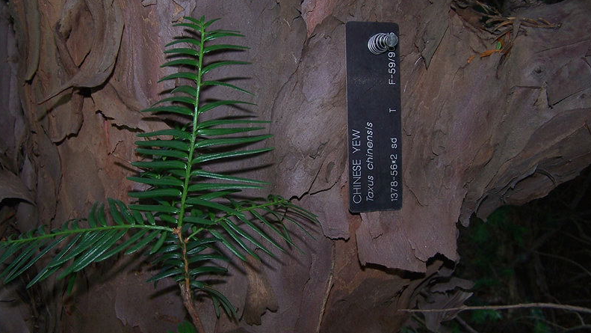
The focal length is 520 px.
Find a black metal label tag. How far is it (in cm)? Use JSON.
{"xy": [373, 116], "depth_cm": 26.5}
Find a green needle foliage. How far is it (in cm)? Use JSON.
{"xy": [178, 194], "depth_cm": 20.6}
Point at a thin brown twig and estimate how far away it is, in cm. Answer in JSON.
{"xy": [190, 301], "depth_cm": 20.9}
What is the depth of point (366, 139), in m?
0.27
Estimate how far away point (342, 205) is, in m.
0.27
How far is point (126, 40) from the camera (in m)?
0.25
